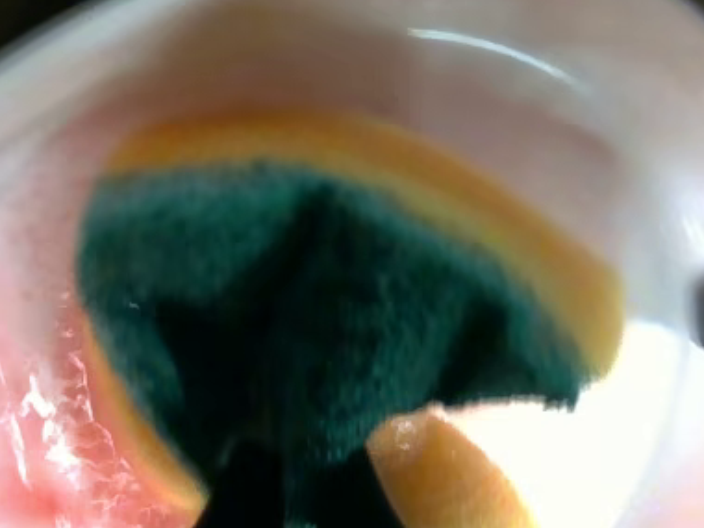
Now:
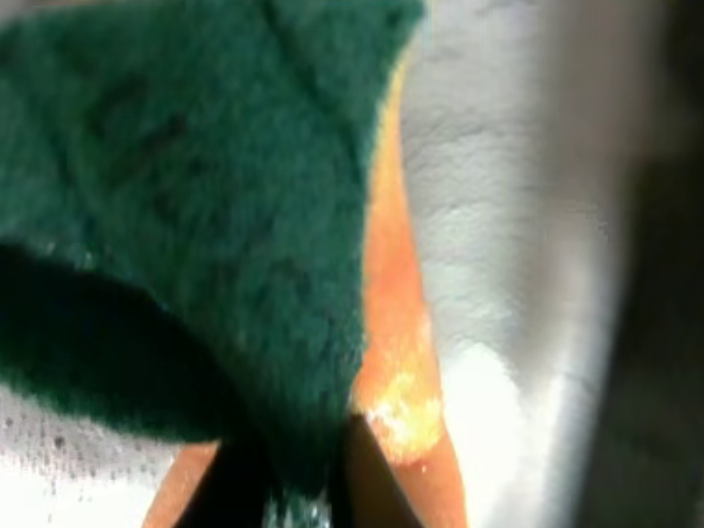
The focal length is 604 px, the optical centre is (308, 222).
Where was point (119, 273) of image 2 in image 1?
moved
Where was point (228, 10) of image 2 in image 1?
moved
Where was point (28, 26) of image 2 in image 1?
moved
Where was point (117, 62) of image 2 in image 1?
moved
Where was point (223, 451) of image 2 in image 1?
on the gripper
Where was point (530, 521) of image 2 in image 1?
out of view
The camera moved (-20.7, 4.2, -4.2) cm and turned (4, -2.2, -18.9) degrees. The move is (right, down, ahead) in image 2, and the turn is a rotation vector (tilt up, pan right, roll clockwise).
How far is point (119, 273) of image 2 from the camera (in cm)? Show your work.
In image 1: it moved, so can't triangulate
Estimated depth ≈ 9.9 cm
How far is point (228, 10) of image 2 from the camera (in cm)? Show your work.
In image 1: it moved, so can't triangulate
Estimated depth ≈ 9.3 cm
